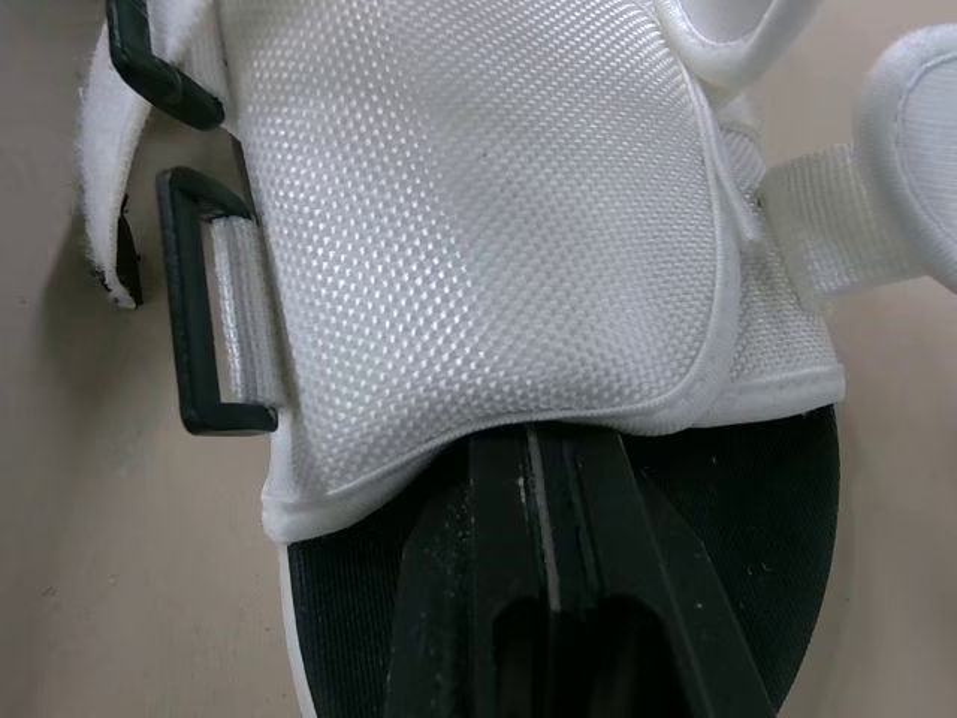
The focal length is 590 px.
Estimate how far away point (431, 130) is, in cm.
8.0
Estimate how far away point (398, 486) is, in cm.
7.5
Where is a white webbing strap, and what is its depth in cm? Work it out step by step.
Position in the image: (839, 246)
Endpoints: (807, 157), (863, 287)
Size in the image = √((863 - 807)² + (287 - 157)²) = 142 px
Real size ≈ 2.6 cm
Distance from the camera = focal length · real size / size in the image = 590 · 2.6 / 142 = 10.8 cm
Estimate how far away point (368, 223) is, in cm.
7.7
